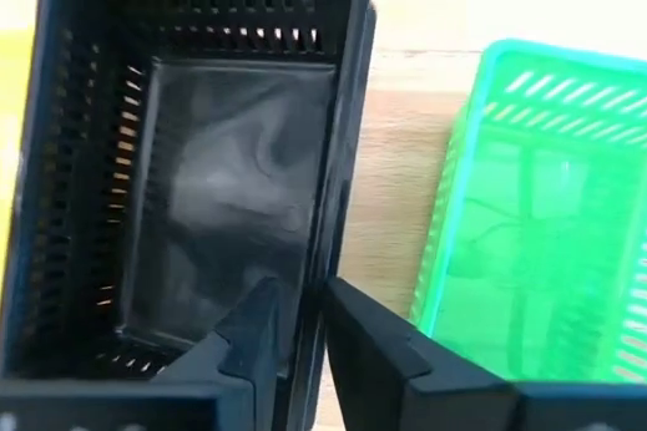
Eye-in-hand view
If you swept your gaze across the photo from one side edge to the other, which edge, right or left, should you start from to reach the green basket seen at (539, 294) as late as possible?
Answer:
left
For a narrow frame that holds only half the photo, right or left, which half should go in so the part of the black basket seen at (193, 110) is included?
Answer:
left
